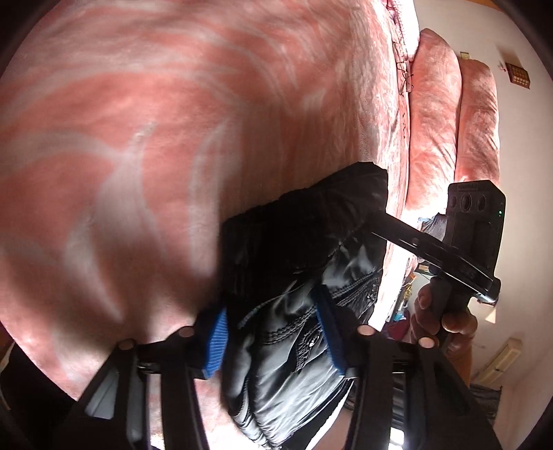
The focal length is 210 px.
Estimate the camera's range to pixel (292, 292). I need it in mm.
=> 101 mm.
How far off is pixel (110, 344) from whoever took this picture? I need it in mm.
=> 59 mm.
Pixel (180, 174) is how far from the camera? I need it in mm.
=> 74 mm.
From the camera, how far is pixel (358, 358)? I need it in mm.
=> 64 mm.
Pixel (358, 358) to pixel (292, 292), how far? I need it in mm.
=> 46 mm.
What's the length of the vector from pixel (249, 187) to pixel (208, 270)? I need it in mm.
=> 45 mm.
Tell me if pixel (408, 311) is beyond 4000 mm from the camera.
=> No.
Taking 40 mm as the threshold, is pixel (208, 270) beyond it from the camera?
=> Yes.
